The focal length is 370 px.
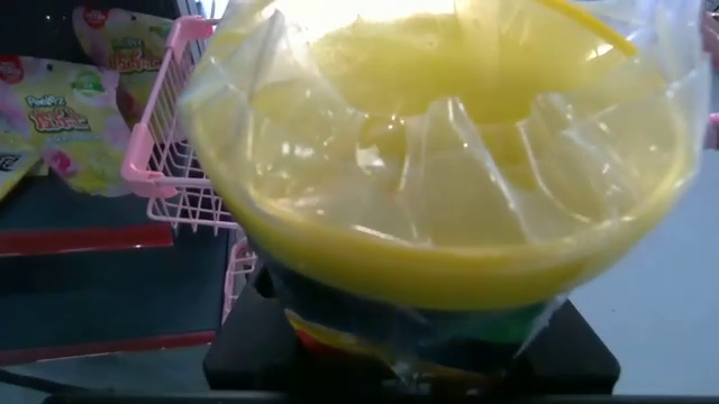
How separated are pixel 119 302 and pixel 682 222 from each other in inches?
77.46

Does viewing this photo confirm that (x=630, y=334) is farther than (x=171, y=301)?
Yes

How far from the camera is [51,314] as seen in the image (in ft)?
2.792

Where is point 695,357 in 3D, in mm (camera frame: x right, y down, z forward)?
(1086, 494, 1193)

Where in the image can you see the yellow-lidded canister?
(451, 192)

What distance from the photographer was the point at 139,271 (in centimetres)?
92.6

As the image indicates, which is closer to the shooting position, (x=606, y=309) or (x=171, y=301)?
(x=171, y=301)

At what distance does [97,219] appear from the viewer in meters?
0.569

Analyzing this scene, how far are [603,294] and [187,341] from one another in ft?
4.301

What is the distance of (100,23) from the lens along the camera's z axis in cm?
55.8

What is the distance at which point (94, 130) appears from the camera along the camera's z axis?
19.91 inches

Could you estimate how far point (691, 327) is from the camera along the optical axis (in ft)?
4.099

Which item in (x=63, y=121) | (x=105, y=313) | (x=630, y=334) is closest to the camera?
(x=63, y=121)

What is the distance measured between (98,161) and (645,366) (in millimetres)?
1528

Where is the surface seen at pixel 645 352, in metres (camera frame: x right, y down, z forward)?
(0.918, 0.477, 1.179)

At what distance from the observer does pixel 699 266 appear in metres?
1.385

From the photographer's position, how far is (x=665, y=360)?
117.3 centimetres

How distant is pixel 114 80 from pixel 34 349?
70.9cm
